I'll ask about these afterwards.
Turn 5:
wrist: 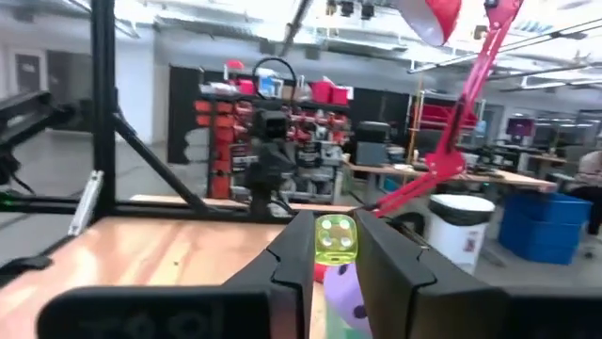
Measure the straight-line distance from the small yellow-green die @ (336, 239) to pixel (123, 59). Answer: Just about 517 cm.
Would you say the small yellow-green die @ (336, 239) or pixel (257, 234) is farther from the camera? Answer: Pixel (257, 234), I'd say.
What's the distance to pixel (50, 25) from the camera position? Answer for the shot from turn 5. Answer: Roughly 384 cm.
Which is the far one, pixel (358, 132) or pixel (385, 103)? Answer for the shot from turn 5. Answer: The farther one is pixel (385, 103).
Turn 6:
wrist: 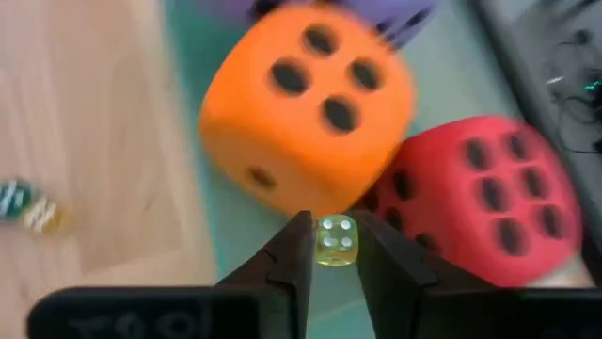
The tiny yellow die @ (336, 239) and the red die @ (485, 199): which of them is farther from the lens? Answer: Farther: the red die
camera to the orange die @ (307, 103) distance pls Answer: 12 cm, roughly.
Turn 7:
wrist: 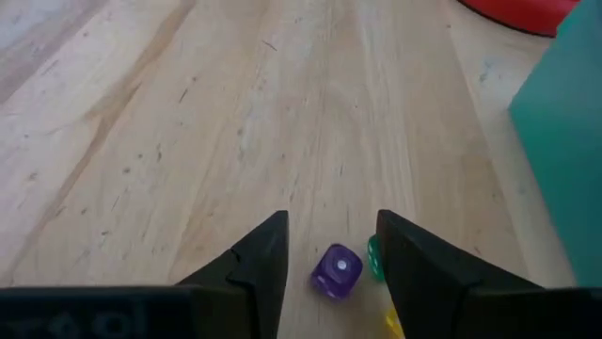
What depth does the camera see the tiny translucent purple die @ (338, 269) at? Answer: Maybe 10 cm.
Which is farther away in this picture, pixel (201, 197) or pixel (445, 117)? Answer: It's pixel (445, 117).
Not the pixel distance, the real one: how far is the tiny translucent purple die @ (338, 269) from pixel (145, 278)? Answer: Somewhere around 6 cm.
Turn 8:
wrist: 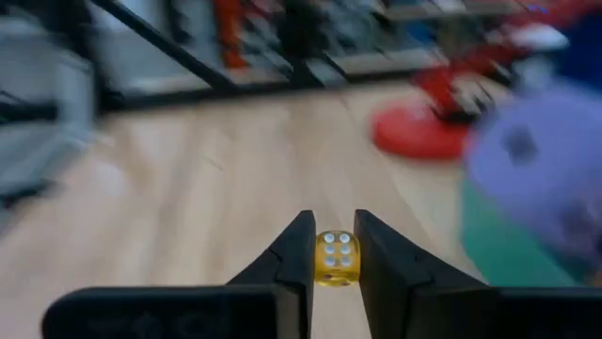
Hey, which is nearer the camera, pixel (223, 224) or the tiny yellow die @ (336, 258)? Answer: the tiny yellow die @ (336, 258)
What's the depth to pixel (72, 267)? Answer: The depth is 26 cm.
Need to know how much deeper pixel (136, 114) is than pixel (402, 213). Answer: Looks like 24 cm.
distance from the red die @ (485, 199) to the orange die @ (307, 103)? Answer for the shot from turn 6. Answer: Roughly 9 cm.
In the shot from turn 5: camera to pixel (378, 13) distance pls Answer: Roughly 401 cm.
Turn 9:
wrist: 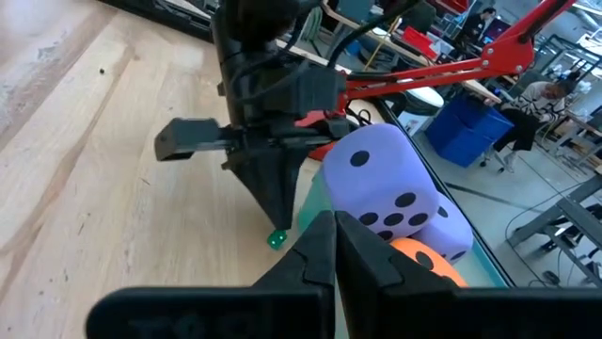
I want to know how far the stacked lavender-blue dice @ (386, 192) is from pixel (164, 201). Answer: It comes to 19 cm.
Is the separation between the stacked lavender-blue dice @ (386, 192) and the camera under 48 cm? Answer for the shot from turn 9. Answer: yep
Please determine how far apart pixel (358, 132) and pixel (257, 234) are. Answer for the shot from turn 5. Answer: My estimate is 172 cm.
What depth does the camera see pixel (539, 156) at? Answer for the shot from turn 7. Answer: Roughly 15 cm.
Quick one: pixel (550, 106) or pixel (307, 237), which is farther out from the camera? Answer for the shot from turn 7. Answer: Pixel (550, 106), I'd say.
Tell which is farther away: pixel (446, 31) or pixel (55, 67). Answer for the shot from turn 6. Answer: Pixel (446, 31), it's more distant.
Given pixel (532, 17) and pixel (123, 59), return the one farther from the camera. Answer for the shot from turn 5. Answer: I think pixel (123, 59).
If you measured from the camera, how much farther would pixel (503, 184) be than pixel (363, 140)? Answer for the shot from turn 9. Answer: by 287 cm
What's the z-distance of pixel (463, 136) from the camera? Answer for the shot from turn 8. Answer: Its depth is about 36 cm.
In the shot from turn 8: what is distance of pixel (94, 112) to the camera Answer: Depth: 51 cm.
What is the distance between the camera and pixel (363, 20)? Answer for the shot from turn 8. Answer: About 192 cm from the camera.
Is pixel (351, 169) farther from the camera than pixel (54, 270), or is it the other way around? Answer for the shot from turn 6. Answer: pixel (54, 270)
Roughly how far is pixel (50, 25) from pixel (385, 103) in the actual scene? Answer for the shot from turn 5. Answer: About 445 cm, straight-line.
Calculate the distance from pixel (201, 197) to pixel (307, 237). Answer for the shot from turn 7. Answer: Approximately 4 cm.
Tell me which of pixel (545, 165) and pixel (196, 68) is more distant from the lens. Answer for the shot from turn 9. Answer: Pixel (545, 165) is farther.
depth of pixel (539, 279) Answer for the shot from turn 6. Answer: Approximately 13 cm.
